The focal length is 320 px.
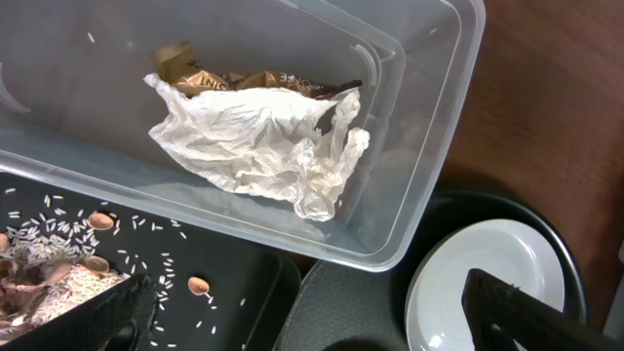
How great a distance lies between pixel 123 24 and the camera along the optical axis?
0.242 meters

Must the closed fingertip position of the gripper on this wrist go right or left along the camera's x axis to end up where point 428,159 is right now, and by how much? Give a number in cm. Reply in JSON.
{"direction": "right", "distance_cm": 7.4}

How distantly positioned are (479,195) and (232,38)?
274mm

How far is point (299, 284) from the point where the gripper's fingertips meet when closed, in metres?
0.208

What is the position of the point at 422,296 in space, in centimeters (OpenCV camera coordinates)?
(11.2, 12.3, 32.1)

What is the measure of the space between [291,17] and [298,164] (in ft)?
0.426

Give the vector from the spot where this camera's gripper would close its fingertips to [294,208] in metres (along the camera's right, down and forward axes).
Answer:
(-0.013, -0.009, 0.148)

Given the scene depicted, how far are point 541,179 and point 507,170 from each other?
4.8 cm

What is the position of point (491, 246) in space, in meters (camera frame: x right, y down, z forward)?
(0.190, 0.074, 0.334)

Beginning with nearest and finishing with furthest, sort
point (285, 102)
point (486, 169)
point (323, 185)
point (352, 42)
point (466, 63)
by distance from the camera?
point (466, 63), point (285, 102), point (323, 185), point (352, 42), point (486, 169)

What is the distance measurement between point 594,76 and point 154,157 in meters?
0.468

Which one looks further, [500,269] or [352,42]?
[500,269]

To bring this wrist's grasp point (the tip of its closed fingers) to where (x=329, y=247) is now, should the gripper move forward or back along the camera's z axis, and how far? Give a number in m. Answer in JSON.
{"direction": "forward", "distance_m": 0.104}

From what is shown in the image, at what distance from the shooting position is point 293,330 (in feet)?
0.969

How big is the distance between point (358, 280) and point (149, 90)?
0.818ft

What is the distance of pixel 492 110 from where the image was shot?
328 mm

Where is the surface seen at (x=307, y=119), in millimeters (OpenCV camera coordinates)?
(-4, -46, 255)

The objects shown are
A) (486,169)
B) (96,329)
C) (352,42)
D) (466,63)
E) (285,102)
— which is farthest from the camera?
(486,169)

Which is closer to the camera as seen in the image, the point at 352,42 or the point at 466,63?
the point at 466,63

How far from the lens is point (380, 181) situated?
25.5 cm

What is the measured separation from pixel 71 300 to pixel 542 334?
300 mm

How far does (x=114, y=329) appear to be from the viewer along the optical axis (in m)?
0.076

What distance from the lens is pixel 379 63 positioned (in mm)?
287

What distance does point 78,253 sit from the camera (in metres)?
0.245

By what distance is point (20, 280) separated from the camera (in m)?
0.230

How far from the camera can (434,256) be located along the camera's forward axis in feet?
1.015

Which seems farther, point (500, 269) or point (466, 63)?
point (500, 269)
